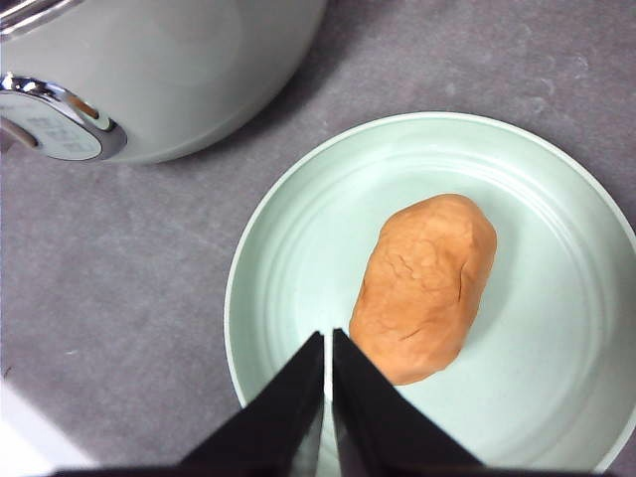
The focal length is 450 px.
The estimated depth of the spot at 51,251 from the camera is 0.32 metres.
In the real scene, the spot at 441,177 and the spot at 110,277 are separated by 0.22 metres, point to point.
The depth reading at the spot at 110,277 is 0.30 metres.
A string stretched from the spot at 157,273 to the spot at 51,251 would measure 0.09 metres.
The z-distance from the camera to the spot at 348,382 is 0.09 metres.
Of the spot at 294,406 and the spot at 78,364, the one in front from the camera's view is the spot at 294,406.
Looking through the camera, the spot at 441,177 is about 0.25 metres away.
